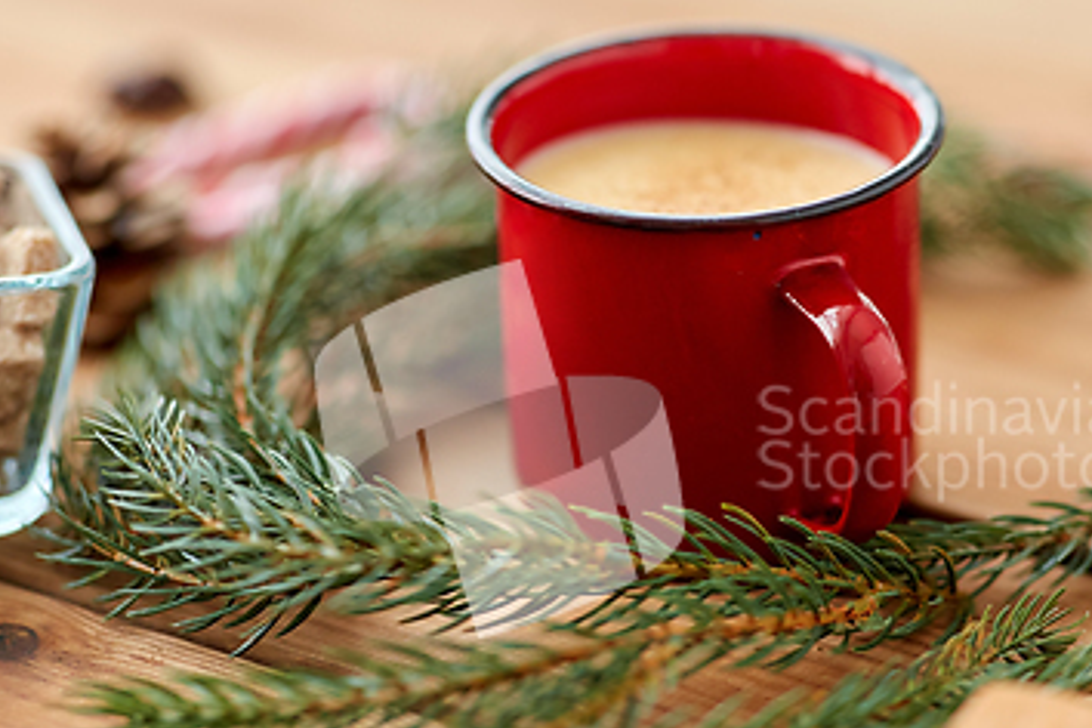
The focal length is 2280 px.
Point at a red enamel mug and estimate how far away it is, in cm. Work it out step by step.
Position in the image: (732, 285)
Opposite edges: (609, 38), (874, 532)
Apparent size = sqrt((874 - 609)^2 + (532 - 38)^2) = 561 px
Real size ≈ 10.1 cm
Distance = focal length * real size / apparent size = 2280 * 10.1 / 561 = 41.0 cm
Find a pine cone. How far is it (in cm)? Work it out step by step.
Position in the image: (112, 205)
Opposite edges: (112, 84), (121, 334)
Apparent size = sqrt((121 - 112)^2 + (334 - 84)^2) = 250 px
Real size ≈ 5.7 cm
Distance = focal length * real size / apparent size = 2280 * 5.7 / 250 = 52.0 cm
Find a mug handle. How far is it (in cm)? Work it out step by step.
Position in the image: (865, 387)
Opposite edges: (831, 257), (886, 522)
Apparent size = sqrt((886 - 831)^2 + (522 - 257)^2) = 271 px
Real size ≈ 4.7 cm
Distance = focal length * real size / apparent size = 2280 * 4.7 / 271 = 39.5 cm
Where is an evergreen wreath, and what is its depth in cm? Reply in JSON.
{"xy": [711, 606], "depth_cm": 39.1}
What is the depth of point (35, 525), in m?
0.44
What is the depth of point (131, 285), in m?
0.51
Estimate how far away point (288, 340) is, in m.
0.47
